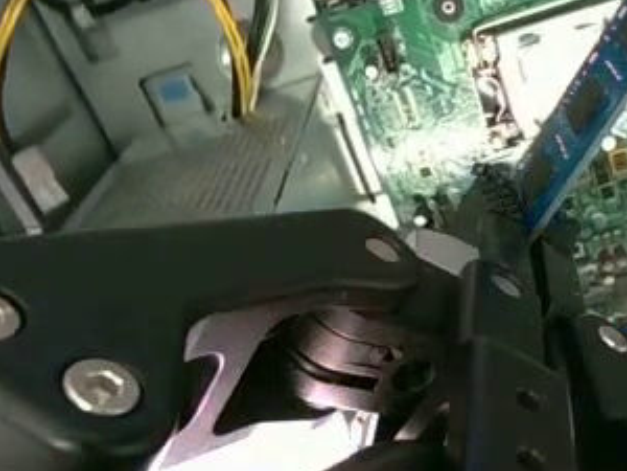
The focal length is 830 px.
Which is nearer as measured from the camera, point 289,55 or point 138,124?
point 289,55

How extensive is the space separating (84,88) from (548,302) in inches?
11.23

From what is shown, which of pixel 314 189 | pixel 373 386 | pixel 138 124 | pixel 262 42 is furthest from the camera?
pixel 138 124

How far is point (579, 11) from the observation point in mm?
313

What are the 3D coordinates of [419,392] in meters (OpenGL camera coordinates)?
(0.015, -0.022, -0.113)

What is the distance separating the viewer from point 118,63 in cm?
36.4

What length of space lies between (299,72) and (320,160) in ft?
0.184

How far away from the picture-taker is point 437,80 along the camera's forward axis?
33.8 cm

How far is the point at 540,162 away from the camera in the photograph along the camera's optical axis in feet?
0.526

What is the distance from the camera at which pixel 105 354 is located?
3.10 inches

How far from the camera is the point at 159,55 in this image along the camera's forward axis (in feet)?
1.177

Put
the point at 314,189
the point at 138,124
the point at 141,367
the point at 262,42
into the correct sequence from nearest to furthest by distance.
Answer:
the point at 141,367
the point at 314,189
the point at 262,42
the point at 138,124

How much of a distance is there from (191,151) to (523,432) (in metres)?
0.258

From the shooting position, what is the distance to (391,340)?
11.1cm

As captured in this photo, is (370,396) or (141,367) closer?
(141,367)

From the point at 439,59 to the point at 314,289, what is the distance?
0.250m

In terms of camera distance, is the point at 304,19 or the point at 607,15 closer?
the point at 607,15

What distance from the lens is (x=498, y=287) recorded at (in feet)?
0.388

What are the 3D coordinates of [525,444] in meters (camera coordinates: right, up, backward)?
(0.021, -0.021, -0.081)

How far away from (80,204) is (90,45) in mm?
78

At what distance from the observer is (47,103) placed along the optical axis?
341 millimetres

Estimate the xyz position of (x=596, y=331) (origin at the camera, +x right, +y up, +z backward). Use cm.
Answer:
(4.3, -1.4, -12.1)

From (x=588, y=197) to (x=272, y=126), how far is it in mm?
141
